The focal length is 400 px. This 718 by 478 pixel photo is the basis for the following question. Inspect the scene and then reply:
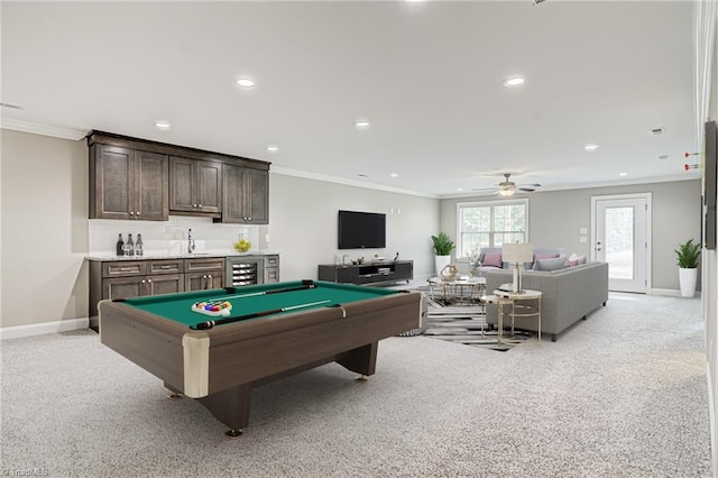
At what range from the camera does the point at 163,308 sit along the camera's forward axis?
2686 millimetres

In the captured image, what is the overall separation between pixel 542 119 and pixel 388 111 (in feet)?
5.43

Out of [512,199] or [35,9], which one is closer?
[35,9]

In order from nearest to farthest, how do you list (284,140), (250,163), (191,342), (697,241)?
1. (191,342)
2. (284,140)
3. (250,163)
4. (697,241)

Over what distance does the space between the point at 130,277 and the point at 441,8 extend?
4.46 meters

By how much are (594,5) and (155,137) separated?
4820mm

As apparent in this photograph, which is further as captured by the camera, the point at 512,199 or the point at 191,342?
the point at 512,199

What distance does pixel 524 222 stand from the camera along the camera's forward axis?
10.1 meters

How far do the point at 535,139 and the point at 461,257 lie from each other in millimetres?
6283

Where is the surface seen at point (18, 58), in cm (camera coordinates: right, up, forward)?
(-243, 129, 289)

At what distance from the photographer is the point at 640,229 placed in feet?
27.6

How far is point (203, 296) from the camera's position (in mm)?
3148

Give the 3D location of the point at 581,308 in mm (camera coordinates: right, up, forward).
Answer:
(2907, -901, 5281)

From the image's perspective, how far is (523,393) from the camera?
298 centimetres

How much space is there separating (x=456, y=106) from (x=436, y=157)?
2.40 m

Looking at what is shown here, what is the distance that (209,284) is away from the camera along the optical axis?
5543 mm

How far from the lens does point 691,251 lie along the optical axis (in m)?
7.56

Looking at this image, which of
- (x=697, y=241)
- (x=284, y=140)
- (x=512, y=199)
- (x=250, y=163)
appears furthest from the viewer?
(x=512, y=199)

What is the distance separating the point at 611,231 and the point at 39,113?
32.7 ft

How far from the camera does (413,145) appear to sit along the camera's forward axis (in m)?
5.52

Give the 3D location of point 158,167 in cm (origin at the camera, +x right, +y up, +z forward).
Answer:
(-265, 94, 536)

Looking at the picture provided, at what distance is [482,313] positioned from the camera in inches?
225

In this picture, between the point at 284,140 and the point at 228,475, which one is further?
the point at 284,140
